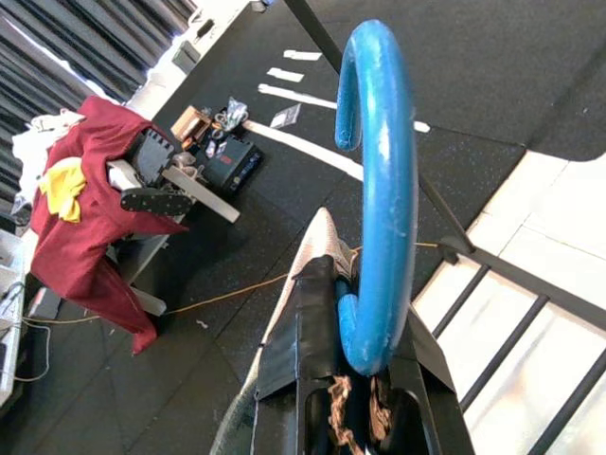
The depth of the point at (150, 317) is 1377 millimetres.
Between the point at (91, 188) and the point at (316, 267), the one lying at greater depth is the point at (91, 188).
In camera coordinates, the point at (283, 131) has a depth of 1497 millimetres.
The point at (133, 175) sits 1050 millimetres from the camera.
